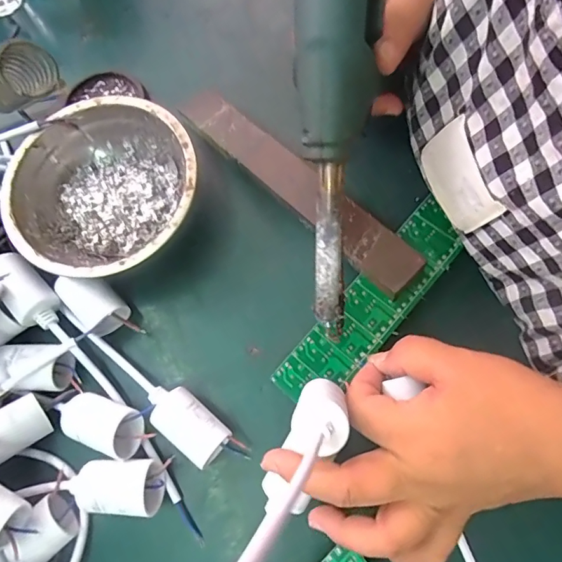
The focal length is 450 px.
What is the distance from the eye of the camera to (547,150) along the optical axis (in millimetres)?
194

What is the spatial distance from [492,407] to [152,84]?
32.8 cm

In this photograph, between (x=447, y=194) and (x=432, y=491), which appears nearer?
(x=432, y=491)

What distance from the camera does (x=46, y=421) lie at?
10.94 inches

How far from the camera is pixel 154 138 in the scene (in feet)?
1.065

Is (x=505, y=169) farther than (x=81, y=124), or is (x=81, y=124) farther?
(x=81, y=124)

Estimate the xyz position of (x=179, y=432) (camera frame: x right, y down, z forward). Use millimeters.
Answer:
(-58, 87, 260)

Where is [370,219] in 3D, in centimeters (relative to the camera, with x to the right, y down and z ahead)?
(5.6, -3.9, 28.4)

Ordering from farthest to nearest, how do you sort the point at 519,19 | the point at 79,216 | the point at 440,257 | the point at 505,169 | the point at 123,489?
the point at 79,216 > the point at 440,257 > the point at 123,489 > the point at 505,169 > the point at 519,19

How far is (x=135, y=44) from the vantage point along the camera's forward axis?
37.1 centimetres

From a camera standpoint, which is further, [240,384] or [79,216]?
[79,216]

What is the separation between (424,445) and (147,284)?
0.201 m

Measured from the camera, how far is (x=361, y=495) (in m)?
0.213

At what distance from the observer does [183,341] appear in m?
0.300

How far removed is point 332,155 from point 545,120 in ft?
0.301

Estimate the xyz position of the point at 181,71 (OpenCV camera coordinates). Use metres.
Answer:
(-0.081, -0.170, 0.365)

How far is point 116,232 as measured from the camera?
31.1 centimetres

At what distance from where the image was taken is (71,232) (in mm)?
323

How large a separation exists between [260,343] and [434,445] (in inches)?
5.04

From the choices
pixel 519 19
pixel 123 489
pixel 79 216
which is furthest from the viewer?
pixel 79 216

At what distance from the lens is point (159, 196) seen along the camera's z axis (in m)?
0.321

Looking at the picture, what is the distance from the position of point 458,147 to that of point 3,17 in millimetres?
397

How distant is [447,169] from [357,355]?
0.391 ft
